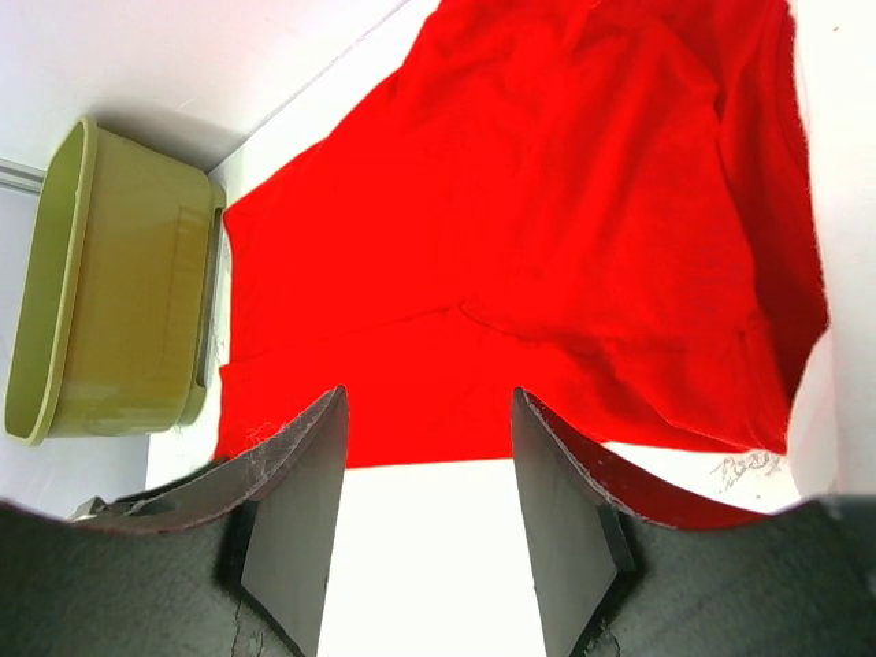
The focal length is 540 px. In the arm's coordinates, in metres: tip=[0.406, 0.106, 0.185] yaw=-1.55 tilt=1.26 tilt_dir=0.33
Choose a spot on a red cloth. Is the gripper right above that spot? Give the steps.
Red cloth: pixel (557, 211)
Spot straight below the gripper: (659, 433)
Error right in the image ≈ -0.045 m
Error up in the image ≈ 0.136 m
Image right, in the arm's axes = (cos(yaw), sin(yaw)) = (cos(-1.55), sin(-1.55)) = (0.021, -1.000)
Image up, in the arm's axes = (-sin(yaw), cos(yaw)) = (1.000, 0.021)
Move = error right × image right + error up × image up = -0.045 × (0.021, -1.000) + 0.136 × (1.000, 0.021) = (0.135, 0.048) m
New position = tip + move = (0.406, 0.106) + (0.135, 0.048) = (0.541, 0.154) m
Distance to move = √(0.135² + 0.048²) = 0.143 m
Lined up (within 0.02 m)? 0.143 ≥ 0.02, so no
